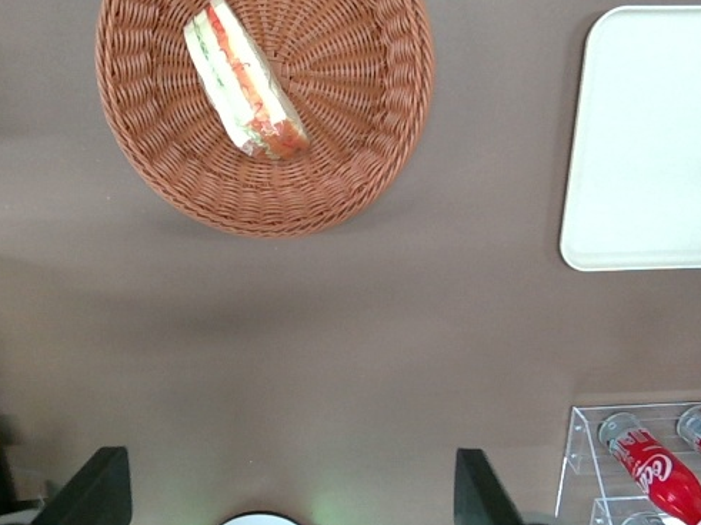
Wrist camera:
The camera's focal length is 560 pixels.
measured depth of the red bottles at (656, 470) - 608 mm.
